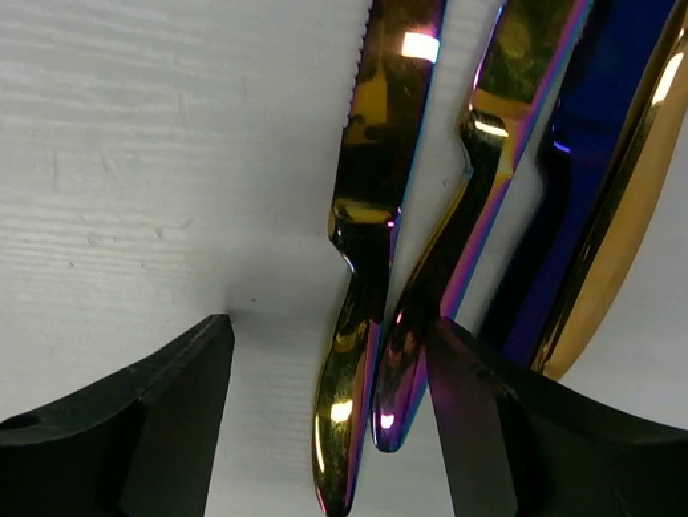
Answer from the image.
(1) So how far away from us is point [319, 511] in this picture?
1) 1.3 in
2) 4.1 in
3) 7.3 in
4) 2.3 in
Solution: 3
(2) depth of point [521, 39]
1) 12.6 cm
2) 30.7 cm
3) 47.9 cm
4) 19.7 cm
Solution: 1
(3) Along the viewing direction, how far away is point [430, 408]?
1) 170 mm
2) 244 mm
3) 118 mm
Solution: 1
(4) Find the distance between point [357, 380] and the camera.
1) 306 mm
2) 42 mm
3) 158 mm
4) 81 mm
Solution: 3
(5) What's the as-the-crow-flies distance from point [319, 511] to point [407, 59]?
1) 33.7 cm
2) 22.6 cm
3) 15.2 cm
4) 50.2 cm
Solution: 3
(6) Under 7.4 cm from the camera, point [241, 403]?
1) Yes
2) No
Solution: 2
